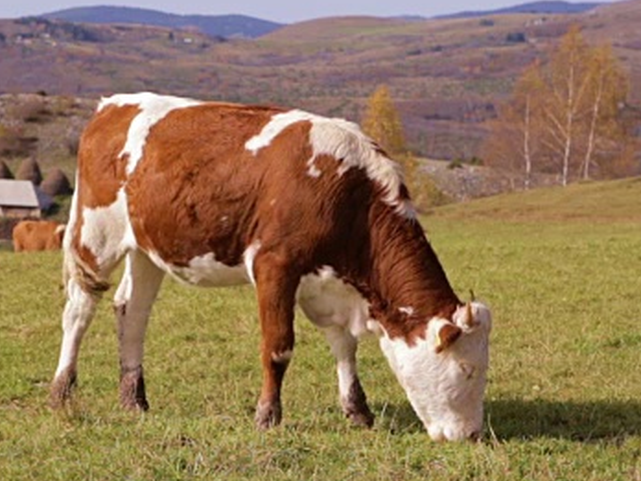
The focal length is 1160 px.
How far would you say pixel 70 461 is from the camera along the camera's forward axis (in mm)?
8845

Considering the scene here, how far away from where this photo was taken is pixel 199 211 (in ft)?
34.1

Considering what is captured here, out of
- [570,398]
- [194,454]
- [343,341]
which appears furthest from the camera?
[570,398]

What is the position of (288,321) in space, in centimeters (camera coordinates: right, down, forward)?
(-28, 70, 1009)

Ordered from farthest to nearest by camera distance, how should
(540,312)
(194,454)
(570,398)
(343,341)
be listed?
(540,312) > (570,398) > (343,341) > (194,454)

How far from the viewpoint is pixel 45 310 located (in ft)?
63.7

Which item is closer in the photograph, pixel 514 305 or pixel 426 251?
pixel 426 251

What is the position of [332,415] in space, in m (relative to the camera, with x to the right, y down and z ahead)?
(0.11, 1.66, 11.04)

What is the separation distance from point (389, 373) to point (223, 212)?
4828mm

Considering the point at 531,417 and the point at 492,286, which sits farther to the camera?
the point at 492,286

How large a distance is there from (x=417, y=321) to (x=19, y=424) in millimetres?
3796

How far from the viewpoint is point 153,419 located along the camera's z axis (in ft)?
34.4

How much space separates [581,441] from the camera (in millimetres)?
10182

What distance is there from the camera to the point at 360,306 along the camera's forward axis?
1024 cm

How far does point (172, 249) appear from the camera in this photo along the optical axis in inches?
419

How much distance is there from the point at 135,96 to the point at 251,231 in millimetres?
2606

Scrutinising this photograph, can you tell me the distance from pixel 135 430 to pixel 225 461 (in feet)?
4.85

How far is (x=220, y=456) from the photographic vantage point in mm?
8830

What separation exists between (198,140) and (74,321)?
2578mm

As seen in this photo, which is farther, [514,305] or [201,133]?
[514,305]

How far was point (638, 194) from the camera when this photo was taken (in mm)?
62449

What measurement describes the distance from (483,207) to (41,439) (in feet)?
173

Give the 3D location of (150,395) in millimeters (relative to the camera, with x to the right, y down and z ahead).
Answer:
(-1901, 1727, 12868)
